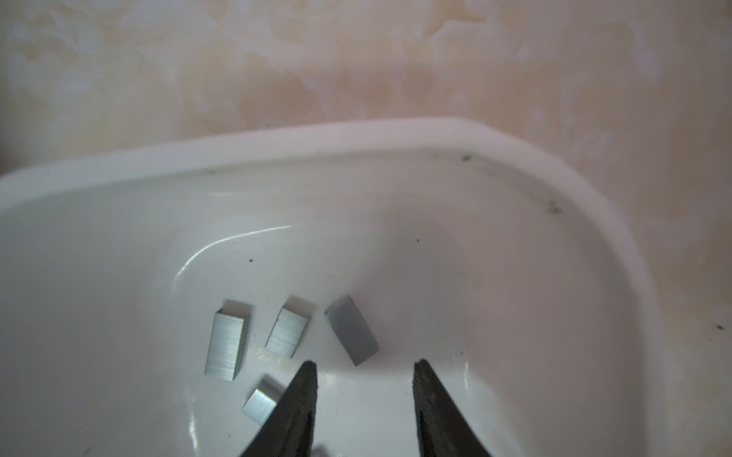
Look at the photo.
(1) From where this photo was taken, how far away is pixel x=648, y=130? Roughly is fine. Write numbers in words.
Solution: five inches
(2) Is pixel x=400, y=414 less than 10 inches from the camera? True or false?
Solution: true
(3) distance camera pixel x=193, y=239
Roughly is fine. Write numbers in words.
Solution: four inches
